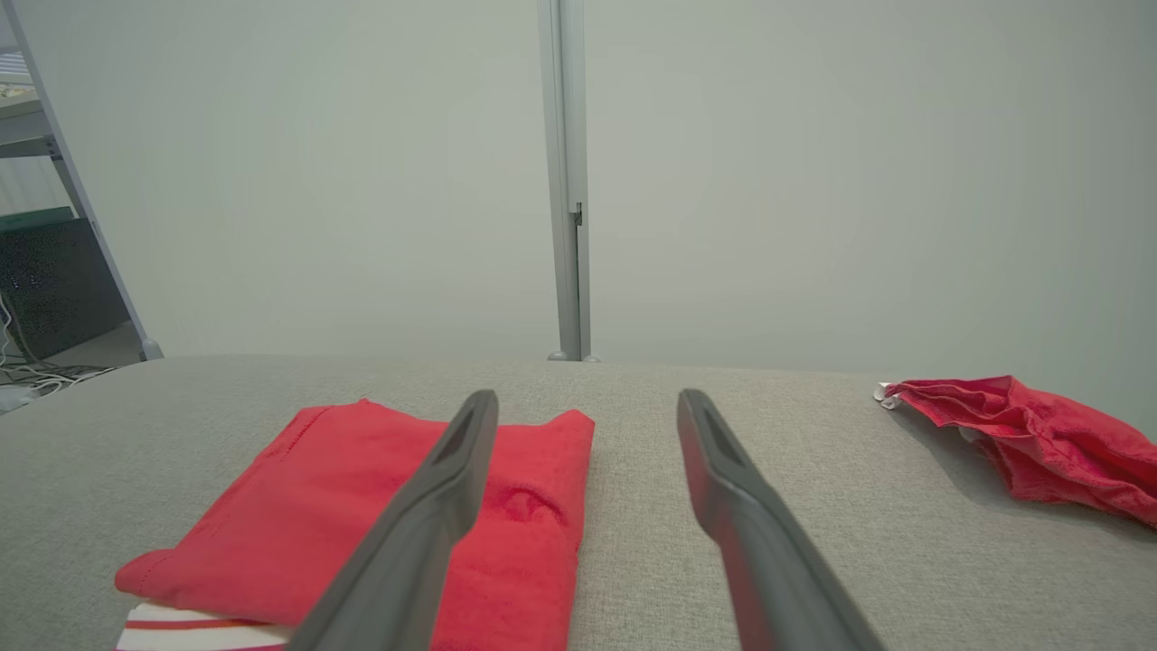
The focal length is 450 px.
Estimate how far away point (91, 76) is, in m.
0.763
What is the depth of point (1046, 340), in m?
0.634
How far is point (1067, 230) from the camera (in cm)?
57.3
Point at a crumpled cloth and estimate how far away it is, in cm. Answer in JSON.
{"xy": [1030, 438], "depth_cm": 24.2}
